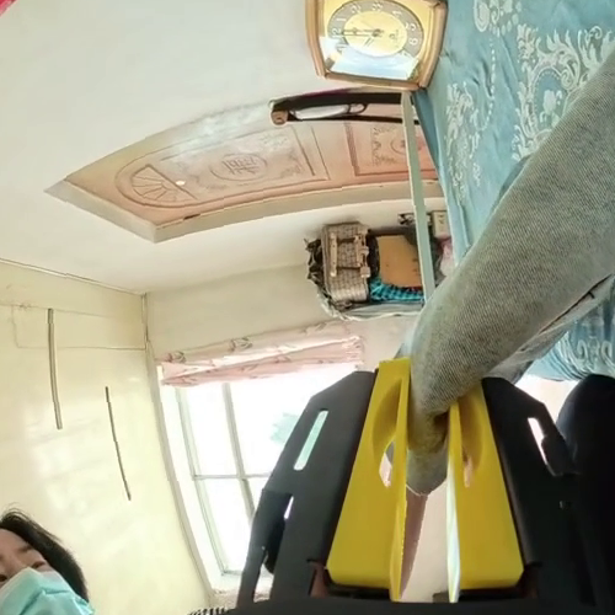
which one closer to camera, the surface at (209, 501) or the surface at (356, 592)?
The surface at (356, 592).
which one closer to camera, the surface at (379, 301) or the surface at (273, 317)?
The surface at (379, 301).
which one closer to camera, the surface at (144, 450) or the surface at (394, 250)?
The surface at (394, 250).
